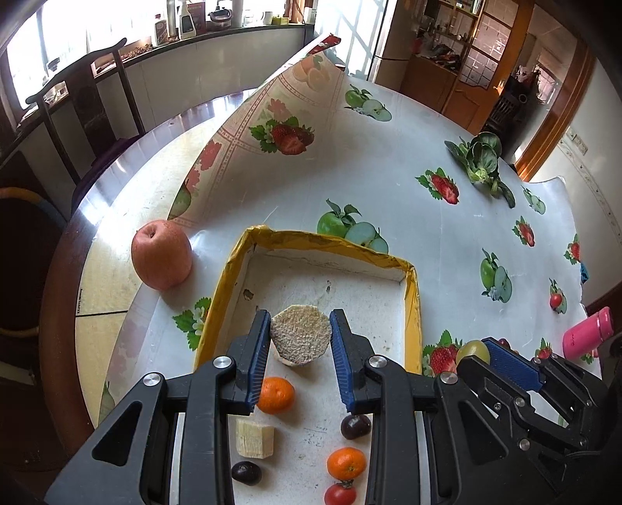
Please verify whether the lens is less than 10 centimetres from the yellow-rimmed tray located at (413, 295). no
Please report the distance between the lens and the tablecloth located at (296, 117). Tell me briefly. 32 centimetres or so.
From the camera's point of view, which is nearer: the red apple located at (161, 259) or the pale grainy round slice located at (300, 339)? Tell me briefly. The pale grainy round slice is closer.
